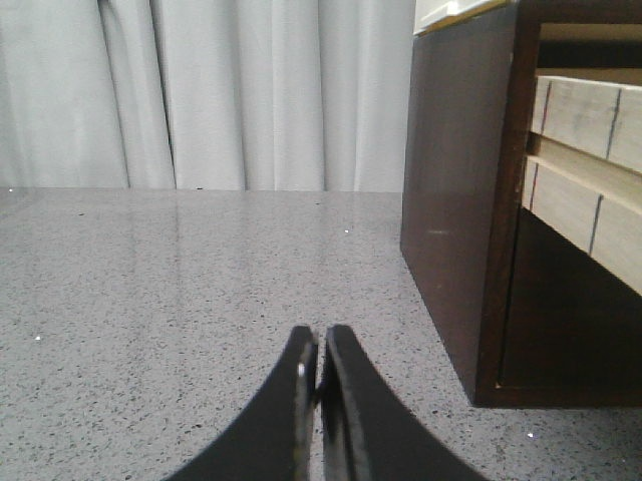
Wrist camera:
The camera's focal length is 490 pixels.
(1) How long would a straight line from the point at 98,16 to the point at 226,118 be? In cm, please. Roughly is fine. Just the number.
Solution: 22
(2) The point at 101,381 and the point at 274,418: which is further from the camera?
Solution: point at 101,381
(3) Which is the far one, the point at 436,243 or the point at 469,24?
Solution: point at 436,243
